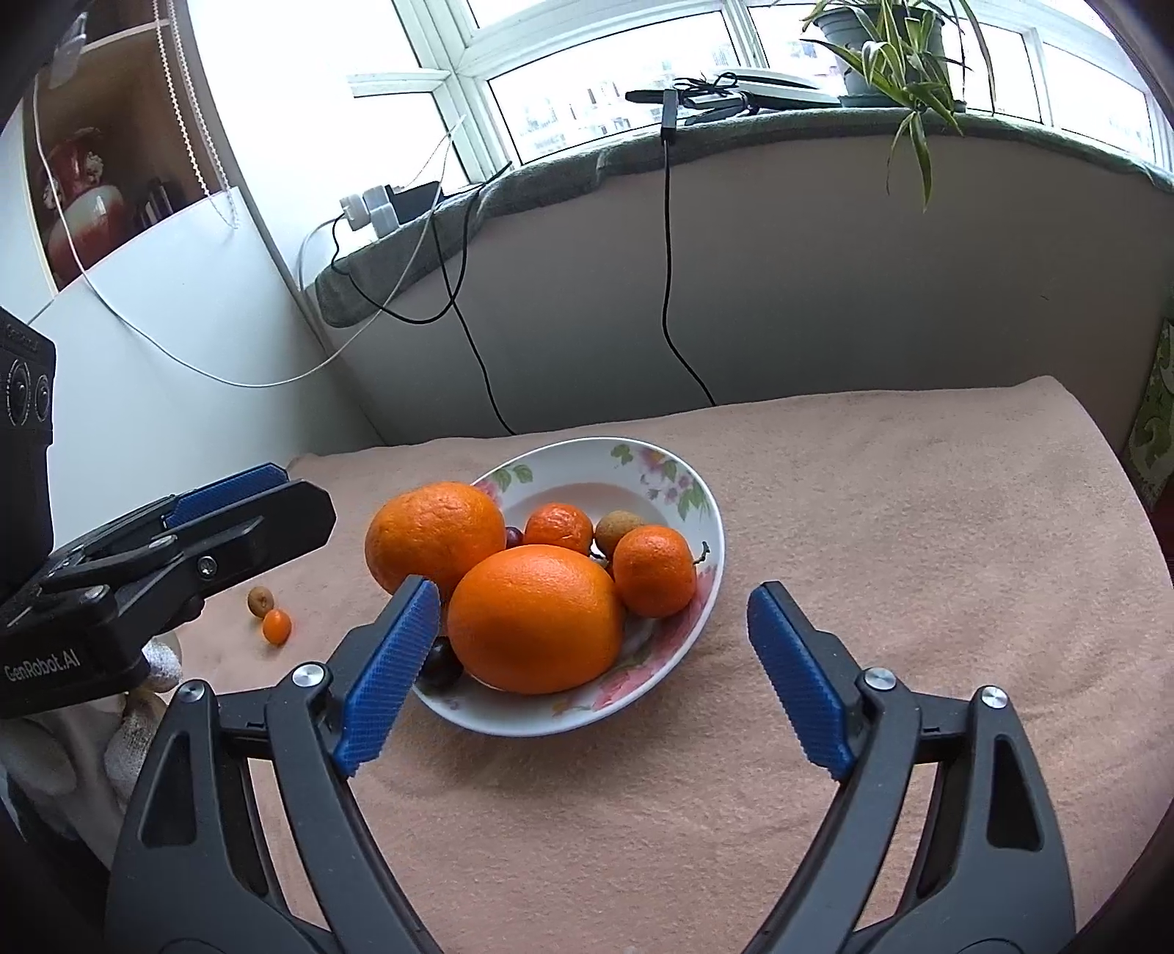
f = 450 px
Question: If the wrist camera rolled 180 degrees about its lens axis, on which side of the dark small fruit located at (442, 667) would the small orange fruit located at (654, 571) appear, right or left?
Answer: left

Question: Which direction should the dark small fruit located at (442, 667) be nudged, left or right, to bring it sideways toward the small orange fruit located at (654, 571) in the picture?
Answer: right

